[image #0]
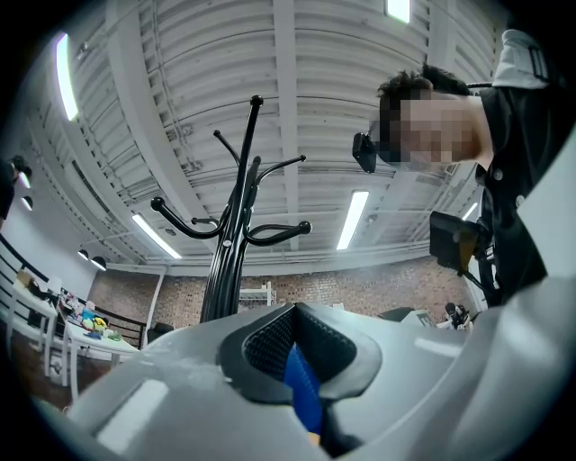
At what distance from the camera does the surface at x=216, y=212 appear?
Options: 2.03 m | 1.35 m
2.03 m
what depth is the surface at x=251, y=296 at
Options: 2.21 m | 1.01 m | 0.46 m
2.21 m
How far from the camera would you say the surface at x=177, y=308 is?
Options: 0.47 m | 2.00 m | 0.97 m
2.00 m
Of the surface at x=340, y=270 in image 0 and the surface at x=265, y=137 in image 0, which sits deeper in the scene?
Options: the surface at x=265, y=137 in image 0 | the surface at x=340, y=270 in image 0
the surface at x=340, y=270 in image 0
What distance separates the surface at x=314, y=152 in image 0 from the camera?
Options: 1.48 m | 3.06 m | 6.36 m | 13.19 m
1.48 m
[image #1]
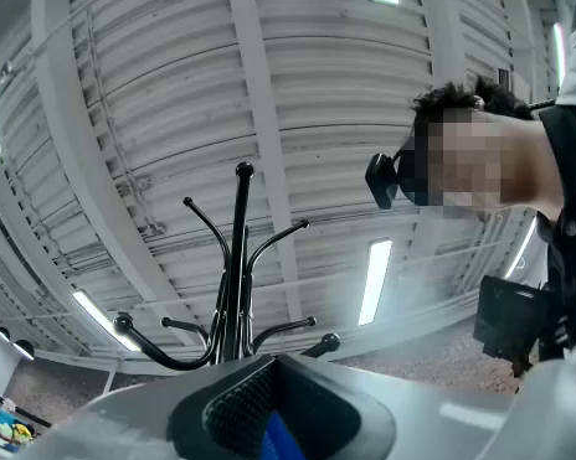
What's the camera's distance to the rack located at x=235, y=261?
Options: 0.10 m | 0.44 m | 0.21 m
0.21 m
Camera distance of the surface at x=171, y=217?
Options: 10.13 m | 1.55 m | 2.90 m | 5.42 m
1.55 m
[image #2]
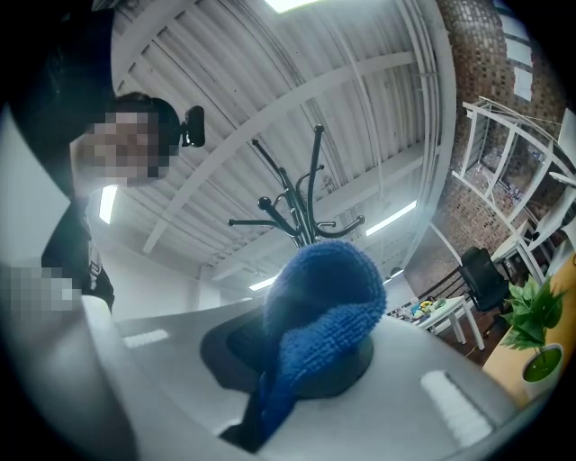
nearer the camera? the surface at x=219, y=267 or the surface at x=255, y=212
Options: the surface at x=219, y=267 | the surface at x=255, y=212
the surface at x=255, y=212
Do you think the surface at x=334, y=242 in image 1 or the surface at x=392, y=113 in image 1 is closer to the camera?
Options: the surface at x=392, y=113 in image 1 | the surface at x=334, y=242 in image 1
the surface at x=392, y=113 in image 1
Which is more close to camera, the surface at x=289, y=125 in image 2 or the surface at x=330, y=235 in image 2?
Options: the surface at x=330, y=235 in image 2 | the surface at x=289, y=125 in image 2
the surface at x=330, y=235 in image 2
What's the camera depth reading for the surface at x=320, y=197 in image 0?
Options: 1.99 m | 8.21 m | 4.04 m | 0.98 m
1.99 m
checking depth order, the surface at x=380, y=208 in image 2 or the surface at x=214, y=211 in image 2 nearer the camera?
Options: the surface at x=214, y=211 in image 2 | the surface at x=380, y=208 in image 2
the surface at x=214, y=211 in image 2
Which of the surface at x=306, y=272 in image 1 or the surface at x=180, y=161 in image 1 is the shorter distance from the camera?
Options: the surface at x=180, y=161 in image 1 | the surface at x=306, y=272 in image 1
the surface at x=180, y=161 in image 1
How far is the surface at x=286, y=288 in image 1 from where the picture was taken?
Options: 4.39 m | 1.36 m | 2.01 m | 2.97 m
2.01 m
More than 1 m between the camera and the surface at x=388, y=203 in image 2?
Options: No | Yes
Yes
